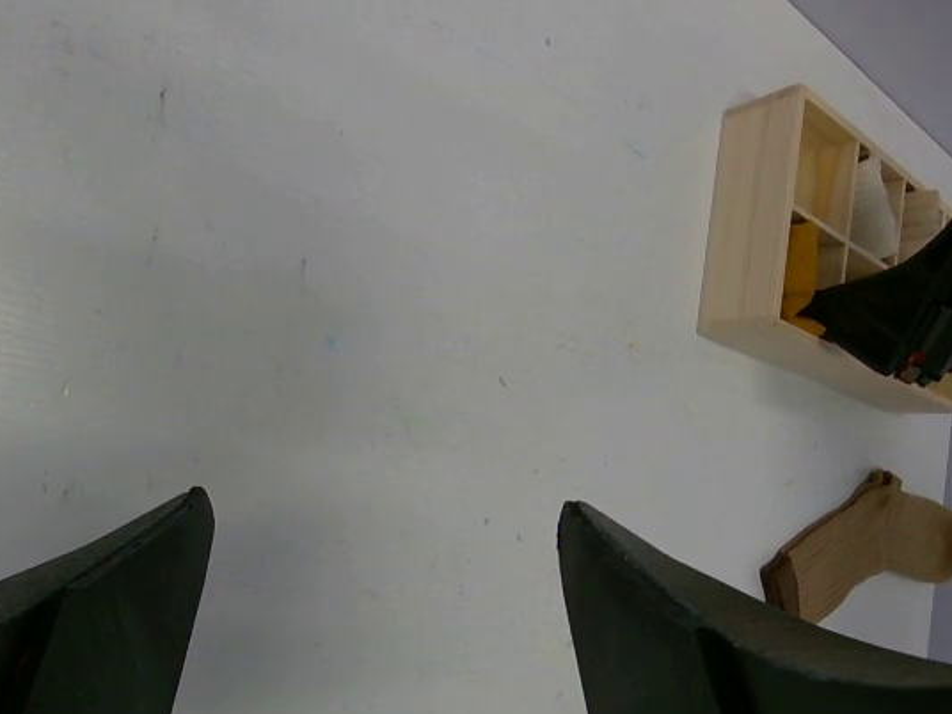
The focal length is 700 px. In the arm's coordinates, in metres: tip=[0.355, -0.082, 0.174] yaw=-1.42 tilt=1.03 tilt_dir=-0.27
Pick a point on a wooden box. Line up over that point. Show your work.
Wooden box: pixel (791, 151)
Spot straight below the gripper: (175, 478)
Offset right in the picture ≈ 0.356 m
Offset up in the picture ≈ 0.200 m
Picture right, in the arm's axes = (cos(yaw), sin(yaw)) = (cos(-1.42), sin(-1.42)) = (0.150, -0.989)
Picture up, in the arm's axes = (-sin(yaw), cos(yaw)) = (0.989, 0.150)
Move = offset right · picture right + offset up · picture up = 0.356 · (0.150, -0.989) + 0.200 · (0.989, 0.150) = (0.251, -0.322) m
Target = tip + move = (0.355, -0.082) + (0.251, -0.322) = (0.606, -0.404) m
Distance to move = √(0.251² + (-0.322)²) = 0.408 m
Lined up before the move (within 0.02 m)? 0.408 ≥ 0.02, so no
